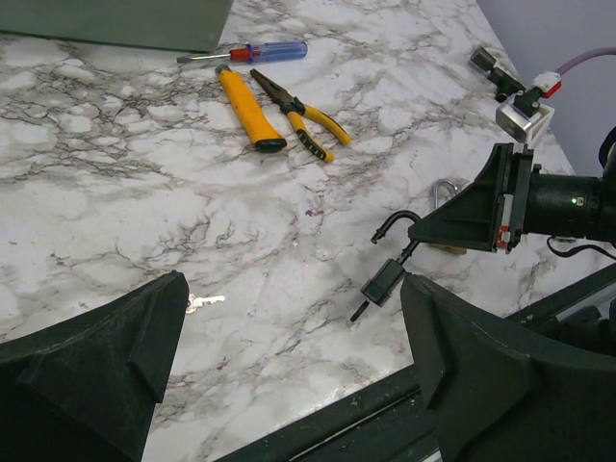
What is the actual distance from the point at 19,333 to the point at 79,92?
0.837 feet

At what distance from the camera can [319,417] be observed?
38.2cm

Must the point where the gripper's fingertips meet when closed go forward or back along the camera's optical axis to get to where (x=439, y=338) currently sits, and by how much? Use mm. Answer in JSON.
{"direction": "back", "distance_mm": 38}

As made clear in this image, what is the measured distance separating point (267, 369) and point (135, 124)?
11.86 inches

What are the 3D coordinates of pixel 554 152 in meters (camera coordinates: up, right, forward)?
(0.161, 0.473, 0.724)

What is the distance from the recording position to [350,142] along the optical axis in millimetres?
529

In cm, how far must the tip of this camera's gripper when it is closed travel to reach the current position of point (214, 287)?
25.7

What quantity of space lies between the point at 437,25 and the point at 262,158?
20.13 inches

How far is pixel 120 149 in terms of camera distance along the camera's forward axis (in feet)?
1.31

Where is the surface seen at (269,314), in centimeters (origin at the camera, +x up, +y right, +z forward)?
(-8.3, -4.4, 39.8)

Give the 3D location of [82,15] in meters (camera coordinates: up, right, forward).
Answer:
(0.231, -0.240, 0.391)

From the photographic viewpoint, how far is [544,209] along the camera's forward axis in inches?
12.89

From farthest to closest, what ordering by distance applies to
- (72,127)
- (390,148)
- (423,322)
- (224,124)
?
(390,148) → (224,124) → (72,127) → (423,322)

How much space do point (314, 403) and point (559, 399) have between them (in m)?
0.36

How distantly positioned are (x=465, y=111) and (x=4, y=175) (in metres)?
0.66

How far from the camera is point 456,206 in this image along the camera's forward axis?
1.215 feet

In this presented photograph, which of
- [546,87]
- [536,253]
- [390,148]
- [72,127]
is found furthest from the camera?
[536,253]

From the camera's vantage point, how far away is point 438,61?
0.69m

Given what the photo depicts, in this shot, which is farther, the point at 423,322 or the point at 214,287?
the point at 214,287

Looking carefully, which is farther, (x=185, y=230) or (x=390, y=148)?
(x=390, y=148)

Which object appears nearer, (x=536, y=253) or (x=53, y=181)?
(x=53, y=181)

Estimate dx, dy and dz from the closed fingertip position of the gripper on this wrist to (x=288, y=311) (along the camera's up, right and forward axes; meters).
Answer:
(-0.063, -0.018, 0.258)

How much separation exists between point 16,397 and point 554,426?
9.1 cm

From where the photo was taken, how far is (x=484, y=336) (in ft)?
0.28

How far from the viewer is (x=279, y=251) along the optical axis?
0.43 meters

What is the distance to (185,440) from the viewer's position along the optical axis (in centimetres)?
32.9

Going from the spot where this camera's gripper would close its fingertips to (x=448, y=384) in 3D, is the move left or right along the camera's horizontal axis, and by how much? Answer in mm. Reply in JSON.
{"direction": "right", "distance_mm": 45}
